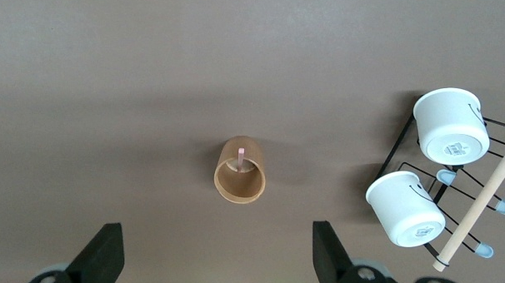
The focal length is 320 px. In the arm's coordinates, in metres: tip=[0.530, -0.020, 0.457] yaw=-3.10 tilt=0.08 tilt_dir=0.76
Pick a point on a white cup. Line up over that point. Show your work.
White cup: at (452, 131)
Spot straight below the gripper: (247, 99)
Offset right in the picture ≈ 0.296 m
Offset up in the picture ≈ -0.026 m
Picture right, in the arm's axes = (cos(yaw), sin(yaw)) = (cos(-3.10), sin(-3.10)) = (-0.999, -0.042)
Picture up, in the arm's axes = (-sin(yaw), cos(yaw)) = (0.042, -0.999)
Move = offset right × picture right + offset up × picture up = 0.296 × (-0.999, -0.042) + (-0.026) × (0.042, -0.999) = (-0.297, 0.014) m
Goal = tip + move = (0.530, -0.020) + (-0.297, 0.014) = (0.233, -0.006) m
Distance to move = √((-0.297)² + 0.014²) = 0.297 m
Already lined up (within 0.02 m)? 0.297 ≥ 0.02, so no
